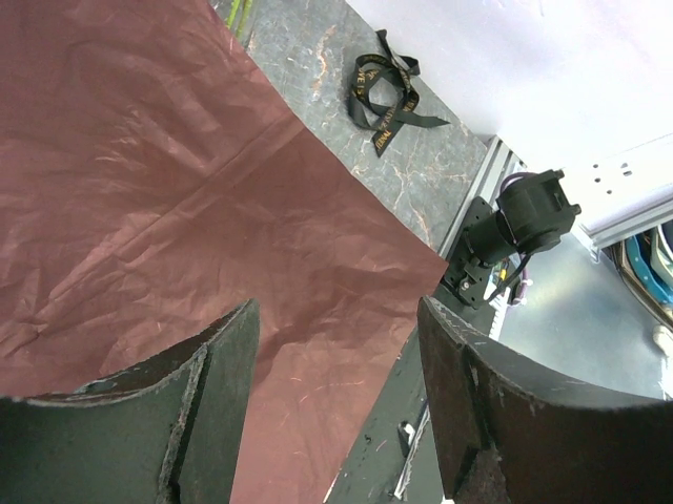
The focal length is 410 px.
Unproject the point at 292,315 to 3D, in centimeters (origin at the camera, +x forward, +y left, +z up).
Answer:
(39.9, 4.8, -6.0)

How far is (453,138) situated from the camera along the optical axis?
710mm

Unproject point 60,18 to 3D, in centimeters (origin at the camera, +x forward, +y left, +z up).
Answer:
(37.6, 26.1, 21.8)

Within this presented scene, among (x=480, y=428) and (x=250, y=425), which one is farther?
(x=250, y=425)

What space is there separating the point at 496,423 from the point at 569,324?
66.8cm

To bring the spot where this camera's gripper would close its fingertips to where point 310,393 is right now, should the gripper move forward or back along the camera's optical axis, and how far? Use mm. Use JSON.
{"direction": "forward", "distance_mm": 224}

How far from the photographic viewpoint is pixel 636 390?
0.673m

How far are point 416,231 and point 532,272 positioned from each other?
235 mm

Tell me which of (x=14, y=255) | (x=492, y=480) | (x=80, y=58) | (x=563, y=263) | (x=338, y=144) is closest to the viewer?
(x=492, y=480)

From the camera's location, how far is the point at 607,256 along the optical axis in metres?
0.821

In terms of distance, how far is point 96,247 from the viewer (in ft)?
1.086

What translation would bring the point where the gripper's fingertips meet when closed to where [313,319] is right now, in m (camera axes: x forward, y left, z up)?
(0.257, 0.027, -0.047)

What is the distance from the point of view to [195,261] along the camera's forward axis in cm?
37.2

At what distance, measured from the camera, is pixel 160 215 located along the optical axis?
371mm

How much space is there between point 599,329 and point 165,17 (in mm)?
770

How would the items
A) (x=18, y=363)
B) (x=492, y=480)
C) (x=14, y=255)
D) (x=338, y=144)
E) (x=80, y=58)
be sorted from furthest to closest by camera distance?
(x=338, y=144)
(x=80, y=58)
(x=14, y=255)
(x=18, y=363)
(x=492, y=480)

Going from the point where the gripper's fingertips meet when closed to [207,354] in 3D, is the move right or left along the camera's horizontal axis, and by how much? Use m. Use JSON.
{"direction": "left", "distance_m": 0.029}

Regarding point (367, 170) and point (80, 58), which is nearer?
point (80, 58)

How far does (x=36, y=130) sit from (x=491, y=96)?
27.26 inches

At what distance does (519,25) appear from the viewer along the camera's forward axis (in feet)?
2.151

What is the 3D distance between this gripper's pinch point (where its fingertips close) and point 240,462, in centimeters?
23.9

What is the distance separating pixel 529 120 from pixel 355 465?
2.193ft

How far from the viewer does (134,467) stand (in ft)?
0.200

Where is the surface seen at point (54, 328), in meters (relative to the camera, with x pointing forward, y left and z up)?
(0.293, 0.208, -0.054)

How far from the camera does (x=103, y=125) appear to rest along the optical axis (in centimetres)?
37.3

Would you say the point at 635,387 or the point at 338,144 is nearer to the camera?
the point at 338,144

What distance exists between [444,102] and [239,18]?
0.416 metres
